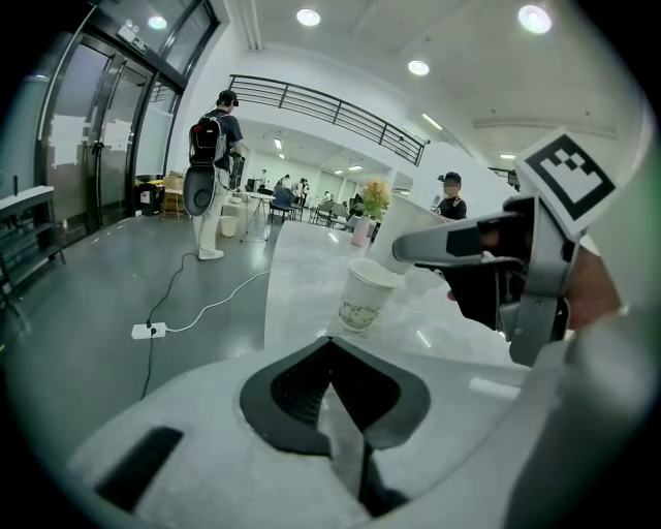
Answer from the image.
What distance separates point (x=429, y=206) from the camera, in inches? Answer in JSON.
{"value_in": 148.8}
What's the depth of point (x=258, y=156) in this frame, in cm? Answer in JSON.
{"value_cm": 462.8}
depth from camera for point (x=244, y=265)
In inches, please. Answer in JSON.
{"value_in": 61.7}
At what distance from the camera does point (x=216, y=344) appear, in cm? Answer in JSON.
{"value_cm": 72.6}
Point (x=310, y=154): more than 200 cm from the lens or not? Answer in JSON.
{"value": true}
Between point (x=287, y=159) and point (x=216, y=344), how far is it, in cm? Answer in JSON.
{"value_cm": 593.1}
